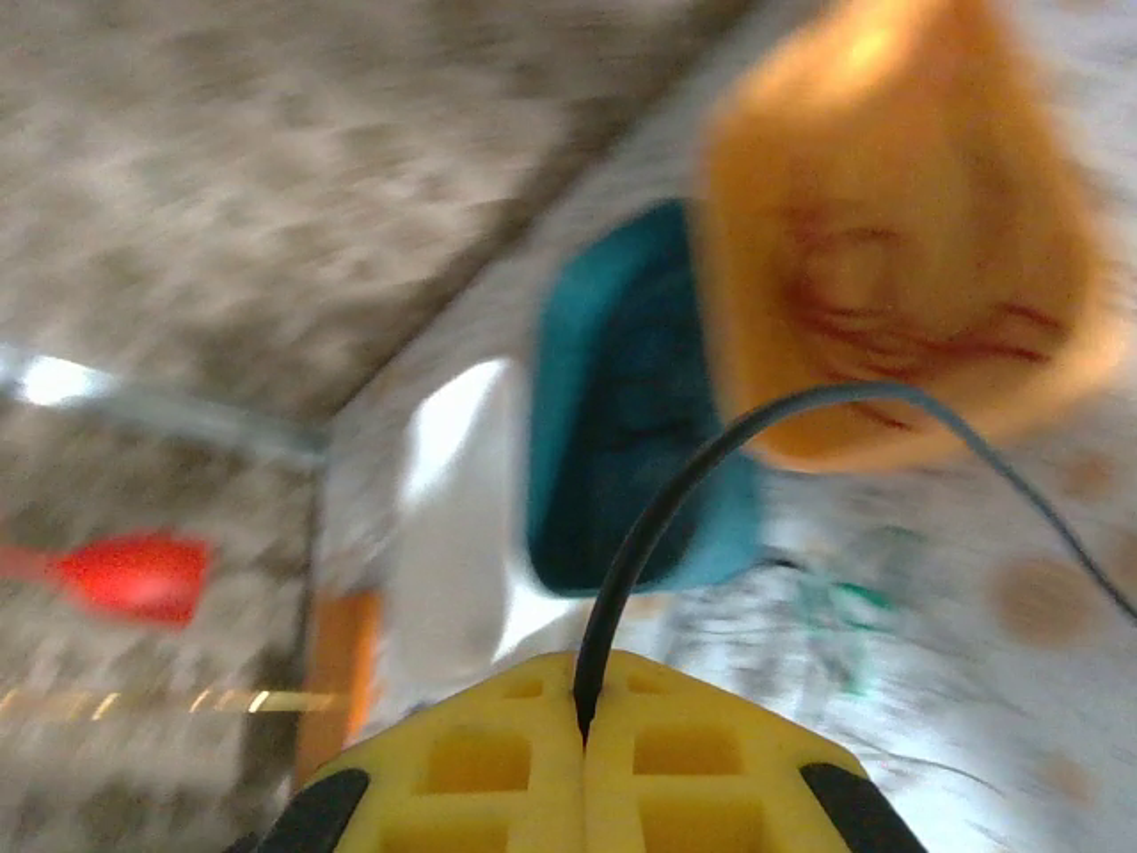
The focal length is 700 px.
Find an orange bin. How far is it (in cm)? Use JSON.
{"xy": [894, 230], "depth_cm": 37.5}
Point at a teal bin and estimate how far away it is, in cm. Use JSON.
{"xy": [622, 386], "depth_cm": 51.0}
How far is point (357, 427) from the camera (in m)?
0.889
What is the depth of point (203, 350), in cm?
83.3
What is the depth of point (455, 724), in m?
0.071
